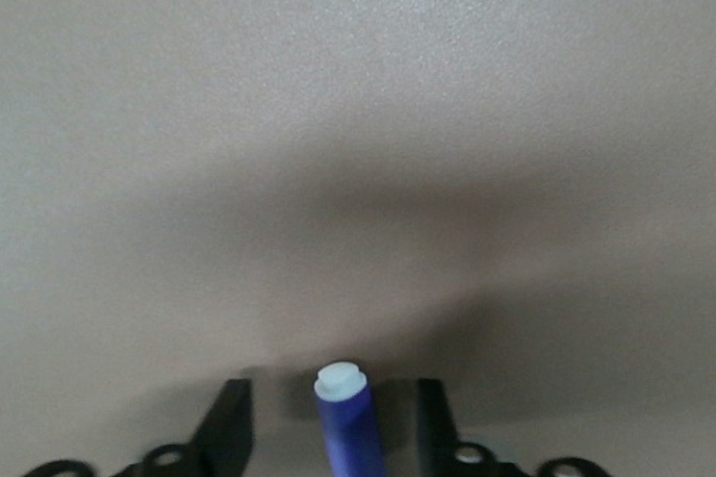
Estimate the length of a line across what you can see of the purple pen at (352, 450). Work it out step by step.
Actual span ≈ 1.5 cm
Opposite edges: (328, 455), (381, 445)
Span in the image = √((381 − 328)² + (455 − 445)²) = 54 px
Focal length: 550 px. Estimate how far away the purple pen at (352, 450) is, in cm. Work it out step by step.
Depth = focal length × actual span / span in the image = 550 × 1.5 / 54 = 15.3 cm
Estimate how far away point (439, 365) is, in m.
0.154
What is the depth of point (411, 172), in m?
0.145
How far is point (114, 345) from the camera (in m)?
0.160
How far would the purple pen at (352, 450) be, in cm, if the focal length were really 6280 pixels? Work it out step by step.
Depth = focal length × actual span / span in the image = 6280 × 1.5 / 54 = 174.4 cm
